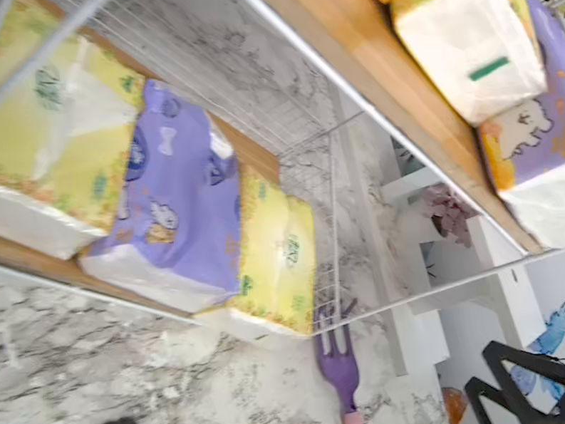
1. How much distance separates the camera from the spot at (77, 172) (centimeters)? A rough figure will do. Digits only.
29
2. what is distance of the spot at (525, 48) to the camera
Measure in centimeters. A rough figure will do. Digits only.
22
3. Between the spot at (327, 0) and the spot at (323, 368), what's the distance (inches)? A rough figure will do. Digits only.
16
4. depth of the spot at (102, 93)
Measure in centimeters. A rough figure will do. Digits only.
31
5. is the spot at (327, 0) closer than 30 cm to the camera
yes
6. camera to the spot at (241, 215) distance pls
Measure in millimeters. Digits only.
394
